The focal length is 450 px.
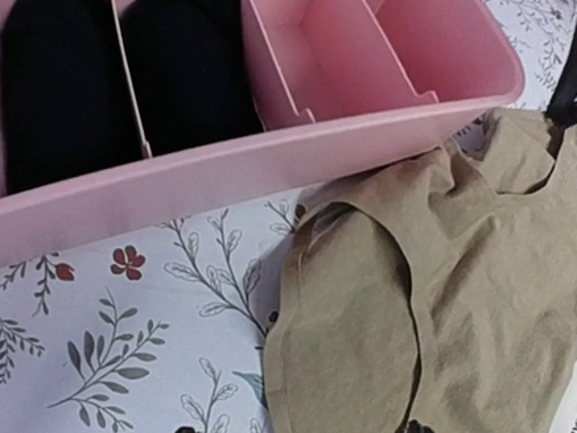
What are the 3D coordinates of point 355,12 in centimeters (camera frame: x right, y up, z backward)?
(3.5, 10.8, -22.1)

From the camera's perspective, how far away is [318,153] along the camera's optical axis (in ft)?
0.57

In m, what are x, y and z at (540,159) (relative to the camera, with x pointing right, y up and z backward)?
(0.174, 0.040, -0.277)

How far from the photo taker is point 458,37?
0.22 m

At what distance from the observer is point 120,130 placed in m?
0.18

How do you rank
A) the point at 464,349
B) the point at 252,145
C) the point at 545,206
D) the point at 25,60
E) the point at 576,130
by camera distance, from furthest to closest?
the point at 576,130 > the point at 545,206 > the point at 464,349 > the point at 25,60 > the point at 252,145

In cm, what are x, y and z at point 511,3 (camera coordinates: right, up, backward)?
(21.1, 20.5, -36.0)

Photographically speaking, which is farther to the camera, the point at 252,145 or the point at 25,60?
the point at 25,60

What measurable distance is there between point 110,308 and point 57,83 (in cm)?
10.2

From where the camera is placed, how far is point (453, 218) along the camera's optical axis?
0.24m

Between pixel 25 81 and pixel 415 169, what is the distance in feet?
0.63

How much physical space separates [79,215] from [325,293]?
0.388ft

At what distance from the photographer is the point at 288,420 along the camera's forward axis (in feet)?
0.63

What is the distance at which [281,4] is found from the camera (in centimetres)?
24.7

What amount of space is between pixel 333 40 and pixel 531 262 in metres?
0.19

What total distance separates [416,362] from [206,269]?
0.12 meters

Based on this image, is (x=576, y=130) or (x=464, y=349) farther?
(x=576, y=130)

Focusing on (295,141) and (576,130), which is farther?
(576,130)

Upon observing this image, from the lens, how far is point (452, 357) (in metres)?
0.22

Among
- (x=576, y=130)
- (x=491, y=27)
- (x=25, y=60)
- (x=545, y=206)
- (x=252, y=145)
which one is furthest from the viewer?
(x=576, y=130)

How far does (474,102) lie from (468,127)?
0.12 meters

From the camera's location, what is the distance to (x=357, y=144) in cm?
18.0

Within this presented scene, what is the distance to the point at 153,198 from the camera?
16.1cm
